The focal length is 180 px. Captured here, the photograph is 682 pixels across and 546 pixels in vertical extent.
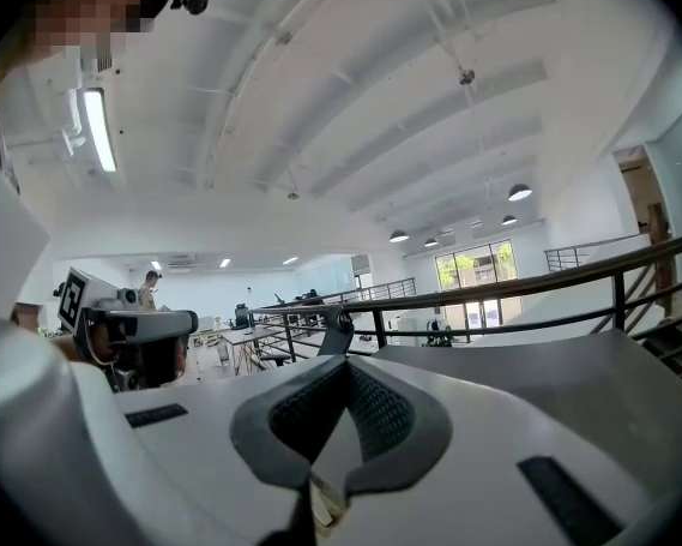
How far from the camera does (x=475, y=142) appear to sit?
9.756 feet

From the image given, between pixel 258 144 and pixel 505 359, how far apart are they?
13.114ft

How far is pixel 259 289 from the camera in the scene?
6.75 meters

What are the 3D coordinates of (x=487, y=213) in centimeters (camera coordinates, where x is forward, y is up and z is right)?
(560.7, 229.0, 561.4)

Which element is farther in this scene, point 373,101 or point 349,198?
point 349,198

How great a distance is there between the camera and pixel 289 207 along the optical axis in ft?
14.49

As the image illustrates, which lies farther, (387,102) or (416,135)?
(416,135)

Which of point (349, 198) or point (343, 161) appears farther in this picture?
point (349, 198)

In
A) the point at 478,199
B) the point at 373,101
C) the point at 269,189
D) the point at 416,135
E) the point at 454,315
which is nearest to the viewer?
the point at 373,101

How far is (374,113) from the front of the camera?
2.45 m

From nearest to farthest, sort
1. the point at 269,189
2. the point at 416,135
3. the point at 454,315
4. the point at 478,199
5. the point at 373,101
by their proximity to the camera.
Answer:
the point at 373,101
the point at 416,135
the point at 269,189
the point at 478,199
the point at 454,315

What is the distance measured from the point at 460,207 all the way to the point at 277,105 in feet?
22.22

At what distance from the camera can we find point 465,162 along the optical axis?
363.1 centimetres

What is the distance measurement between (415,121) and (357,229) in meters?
3.65

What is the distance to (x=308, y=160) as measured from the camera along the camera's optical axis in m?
3.48

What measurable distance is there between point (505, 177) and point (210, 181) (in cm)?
755.4

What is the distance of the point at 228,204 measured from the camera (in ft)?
11.32

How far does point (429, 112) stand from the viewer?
2.39m

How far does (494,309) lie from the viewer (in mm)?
6680

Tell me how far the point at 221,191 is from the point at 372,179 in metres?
3.70

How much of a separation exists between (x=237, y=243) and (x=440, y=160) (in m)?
5.16

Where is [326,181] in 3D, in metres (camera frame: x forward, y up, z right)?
(4.361, 2.339, -0.384)

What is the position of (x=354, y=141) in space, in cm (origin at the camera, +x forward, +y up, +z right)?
(309.7, 260.1, 24.0)
